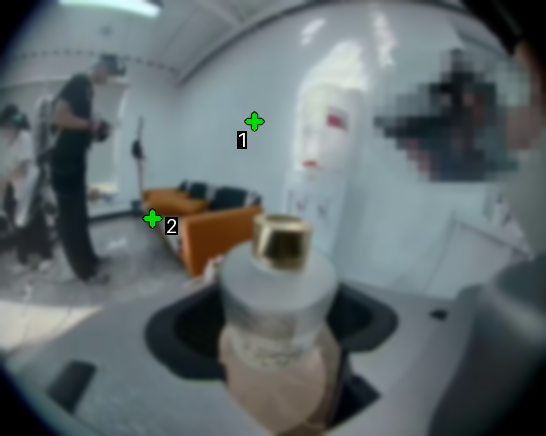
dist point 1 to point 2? 56.2 inches.
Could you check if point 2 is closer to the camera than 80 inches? Yes.
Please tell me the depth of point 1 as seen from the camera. 42.9 inches.
